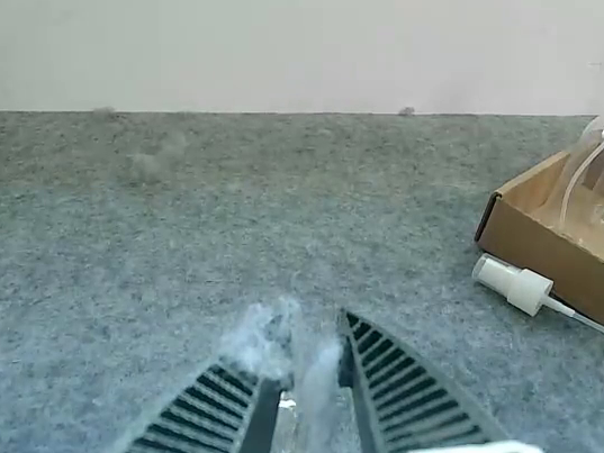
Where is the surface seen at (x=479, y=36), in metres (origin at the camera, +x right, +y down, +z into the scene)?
(0.155, -0.165, 0.443)

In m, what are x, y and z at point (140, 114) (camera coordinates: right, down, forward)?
(-0.131, -0.091, 0.423)

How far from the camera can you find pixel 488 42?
0.448 metres

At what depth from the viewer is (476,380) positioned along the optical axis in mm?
244

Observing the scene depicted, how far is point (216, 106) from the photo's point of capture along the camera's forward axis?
43.5 centimetres

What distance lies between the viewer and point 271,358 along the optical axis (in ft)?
0.368

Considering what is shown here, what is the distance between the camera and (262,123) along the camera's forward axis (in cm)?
43.1

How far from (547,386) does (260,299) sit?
15.1 cm

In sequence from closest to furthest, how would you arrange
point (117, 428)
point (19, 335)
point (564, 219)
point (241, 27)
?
point (117, 428) < point (19, 335) < point (564, 219) < point (241, 27)

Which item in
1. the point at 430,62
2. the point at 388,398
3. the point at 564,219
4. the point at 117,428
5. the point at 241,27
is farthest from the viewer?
the point at 430,62

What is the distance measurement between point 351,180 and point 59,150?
0.686ft

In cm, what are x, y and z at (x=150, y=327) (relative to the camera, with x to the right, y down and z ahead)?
(-7.5, 5.0, 25.3)

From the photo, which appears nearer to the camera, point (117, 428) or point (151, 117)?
point (117, 428)

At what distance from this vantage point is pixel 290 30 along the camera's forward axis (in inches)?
16.14

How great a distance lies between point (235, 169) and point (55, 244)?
0.131m

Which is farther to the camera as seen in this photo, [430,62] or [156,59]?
[430,62]

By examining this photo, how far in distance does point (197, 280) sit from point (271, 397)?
180mm

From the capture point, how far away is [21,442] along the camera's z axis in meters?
0.203

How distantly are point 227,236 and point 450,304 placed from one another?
13.8 centimetres

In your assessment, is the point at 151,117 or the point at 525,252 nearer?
the point at 525,252

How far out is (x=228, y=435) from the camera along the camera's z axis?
0.091 metres

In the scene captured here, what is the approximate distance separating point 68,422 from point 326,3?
338 mm

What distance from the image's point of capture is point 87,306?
260mm
